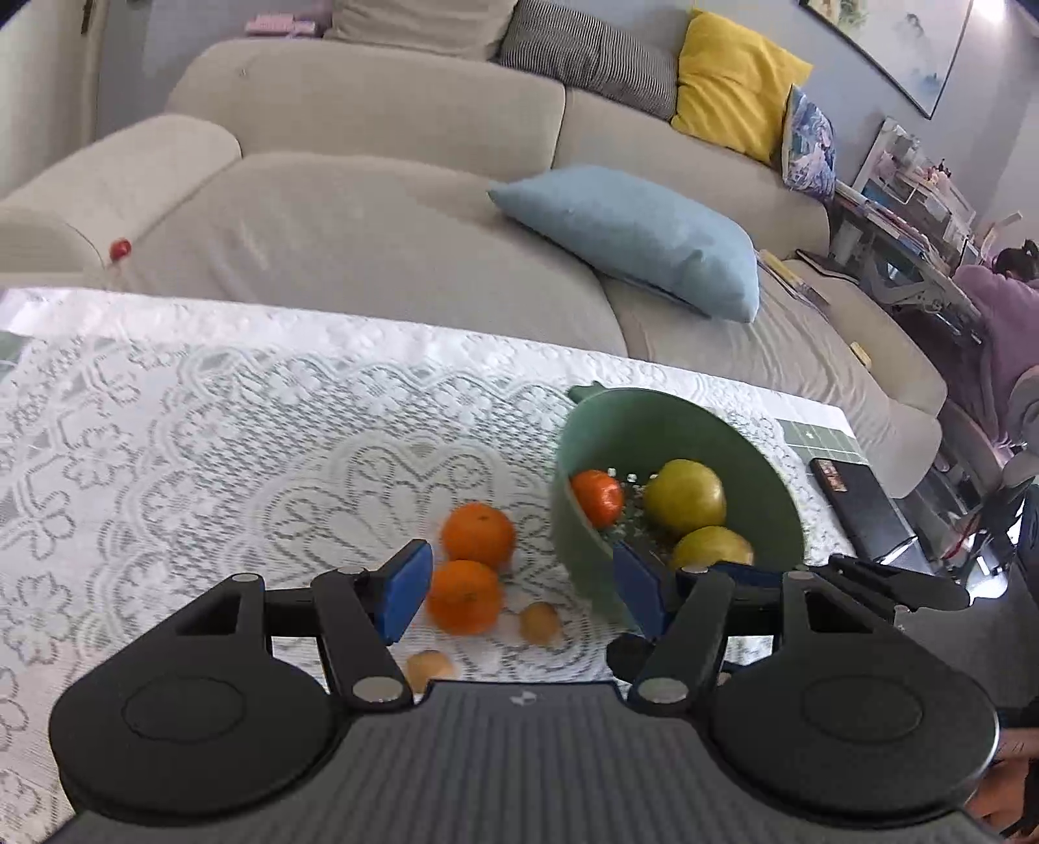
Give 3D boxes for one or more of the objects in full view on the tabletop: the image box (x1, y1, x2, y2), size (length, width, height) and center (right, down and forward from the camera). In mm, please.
- orange fruit: [426, 560, 503, 636], [42, 38, 39], [-34, 107, 269] mm
- small brown ball: [519, 602, 562, 647], [24, 21, 23], [10, 126, 279] mm

